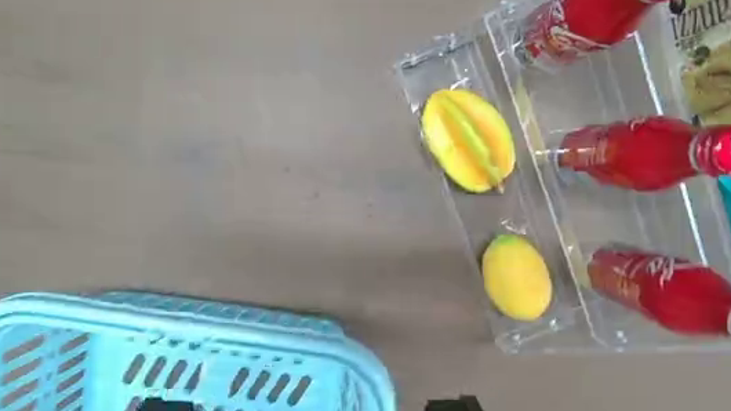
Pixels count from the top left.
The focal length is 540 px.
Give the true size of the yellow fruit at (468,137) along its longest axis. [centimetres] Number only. 10.0
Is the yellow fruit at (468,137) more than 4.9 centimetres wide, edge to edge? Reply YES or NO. YES
